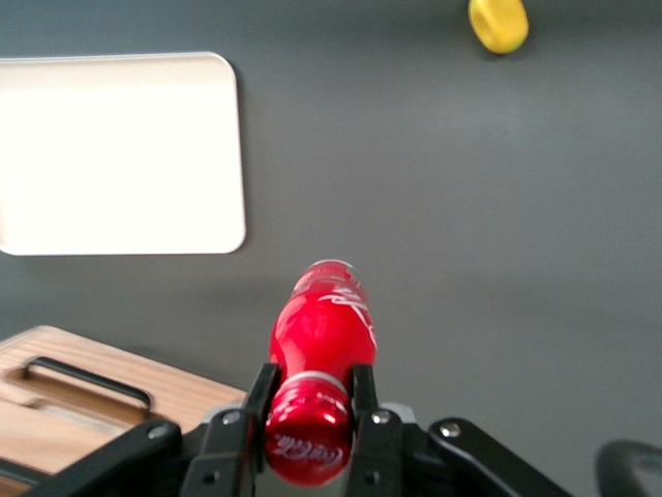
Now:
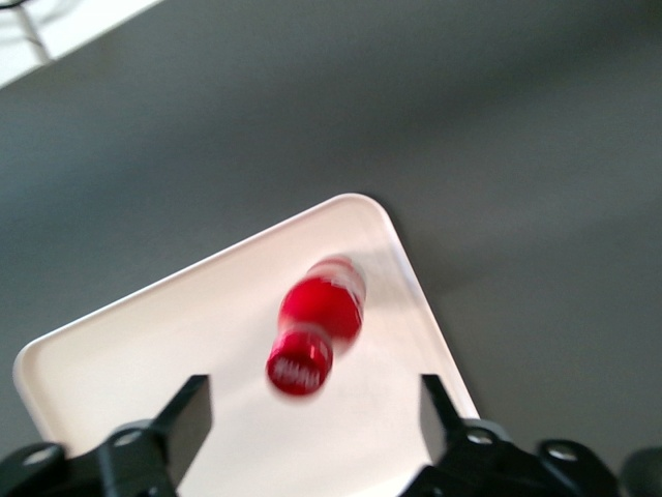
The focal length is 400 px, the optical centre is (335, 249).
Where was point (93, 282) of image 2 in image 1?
[35, 46]
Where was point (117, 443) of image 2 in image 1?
on the gripper
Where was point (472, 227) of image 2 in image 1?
[284, 114]
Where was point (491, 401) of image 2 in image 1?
[258, 225]
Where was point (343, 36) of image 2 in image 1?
out of view
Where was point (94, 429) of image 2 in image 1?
[5, 145]
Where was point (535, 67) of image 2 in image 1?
[357, 32]
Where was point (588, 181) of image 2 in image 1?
[361, 116]
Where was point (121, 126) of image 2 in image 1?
out of view
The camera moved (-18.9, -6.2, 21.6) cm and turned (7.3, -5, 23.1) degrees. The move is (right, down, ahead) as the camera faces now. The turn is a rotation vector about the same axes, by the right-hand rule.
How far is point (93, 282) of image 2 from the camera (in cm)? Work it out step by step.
Same point in image 1: (35, 46)
Lens distortion: small
With the camera's turn undone = (35, 46) rotated by (-7.3, 5, -23.1) degrees = (55, 227)
Disparity in y = 227 - 282 = -55 px
Pixels from centre = 227 - 249 = -22 px
Depth = (focal length × move down - pixels from centre × move ahead) / disparity = (400 × (-6.2) - (-22) × 21.6) / (-55) = (-2480 - (-475.2)) / (-55) = -2004.8 / (-55) = 36.5 cm
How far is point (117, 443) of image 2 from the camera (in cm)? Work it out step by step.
Same point in image 1: it moves with the camera, so can't triangulate
Estimated depth ≈ 9.9 cm
